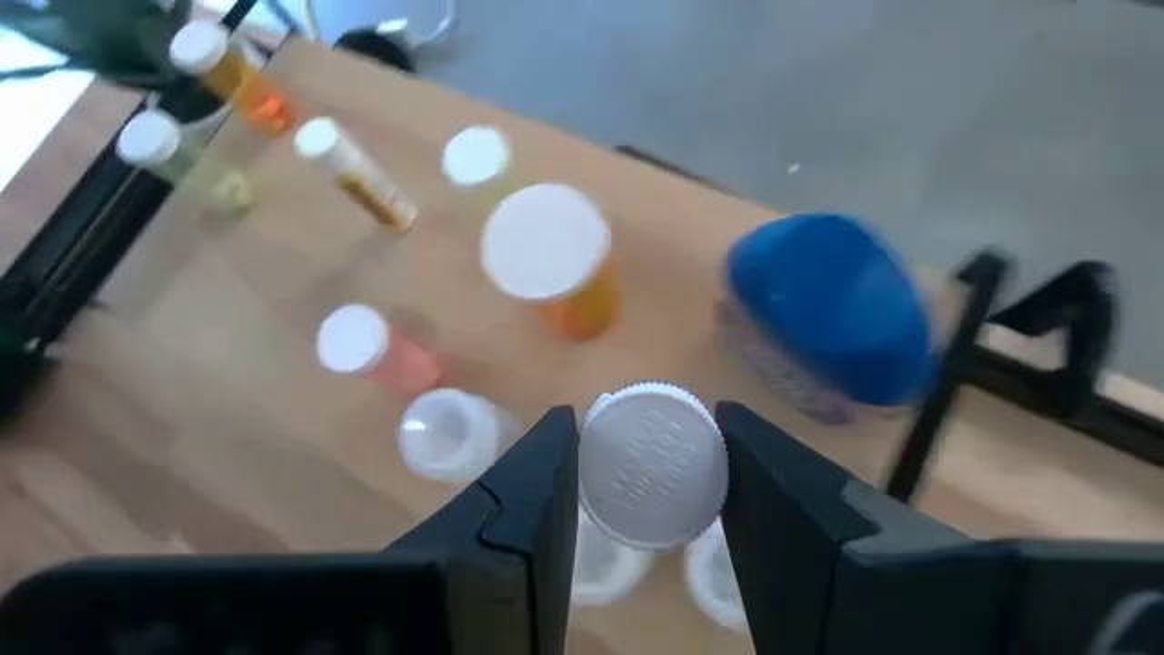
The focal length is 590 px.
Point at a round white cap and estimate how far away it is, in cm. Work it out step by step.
Position in the image: (548, 230)
Endpoints: (498, 287), (587, 199)
Size in pixels = sqrt((587 - 498)^2 + (287 - 199)^2) = 125 px
Real size: about 4.6 cm
Depth = focal length * real size / size in pixels = 590 * 4.6 / 125 = 21.7 cm
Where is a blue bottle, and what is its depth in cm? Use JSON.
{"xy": [822, 310], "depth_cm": 16.2}
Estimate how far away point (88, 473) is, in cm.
46.8
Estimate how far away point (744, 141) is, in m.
1.394
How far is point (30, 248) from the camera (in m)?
0.528
